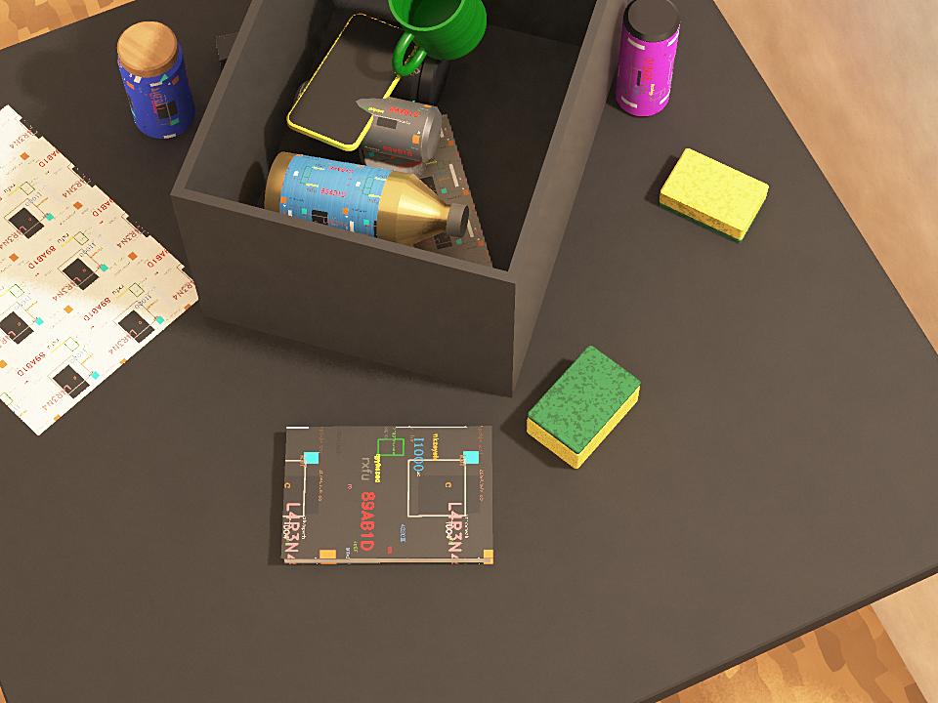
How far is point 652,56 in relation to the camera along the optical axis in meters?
1.849

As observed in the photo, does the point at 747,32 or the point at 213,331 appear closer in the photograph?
the point at 213,331

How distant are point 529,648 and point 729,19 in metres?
0.838

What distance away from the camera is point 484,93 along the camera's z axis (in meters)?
1.956

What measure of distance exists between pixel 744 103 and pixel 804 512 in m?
0.433

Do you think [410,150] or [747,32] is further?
[747,32]

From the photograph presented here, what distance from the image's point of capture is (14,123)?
1.947m

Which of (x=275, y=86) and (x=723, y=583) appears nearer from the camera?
(x=723, y=583)

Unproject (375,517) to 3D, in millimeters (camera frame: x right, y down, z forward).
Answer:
(-82, 147, 1743)

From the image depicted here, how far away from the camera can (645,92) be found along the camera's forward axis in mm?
1902

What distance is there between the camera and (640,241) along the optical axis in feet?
6.179

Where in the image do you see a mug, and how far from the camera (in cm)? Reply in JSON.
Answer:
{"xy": [437, 29], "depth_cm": 179.5}

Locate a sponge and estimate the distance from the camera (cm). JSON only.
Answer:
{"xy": [712, 195], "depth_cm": 187.3}

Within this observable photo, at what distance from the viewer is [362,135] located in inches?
71.72

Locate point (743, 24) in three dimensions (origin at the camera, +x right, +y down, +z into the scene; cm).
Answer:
(30.1, -35.9, 217.7)

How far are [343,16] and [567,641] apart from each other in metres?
0.690

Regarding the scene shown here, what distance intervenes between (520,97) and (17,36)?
1236mm

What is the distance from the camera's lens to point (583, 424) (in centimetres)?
175.5

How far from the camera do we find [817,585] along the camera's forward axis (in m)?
1.729
